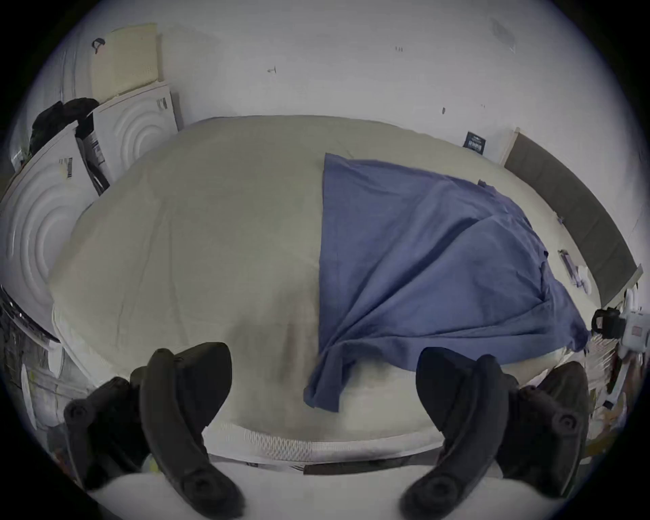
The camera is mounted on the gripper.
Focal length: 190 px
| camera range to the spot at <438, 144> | 72.1 centimetres |
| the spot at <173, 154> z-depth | 43.5 centimetres |
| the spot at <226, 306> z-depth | 18.0 centimetres |
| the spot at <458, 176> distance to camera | 45.7 centimetres |
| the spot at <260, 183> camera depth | 31.0 centimetres |
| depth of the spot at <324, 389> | 13.3 centimetres |
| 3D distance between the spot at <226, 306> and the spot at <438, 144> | 105.3 centimetres |
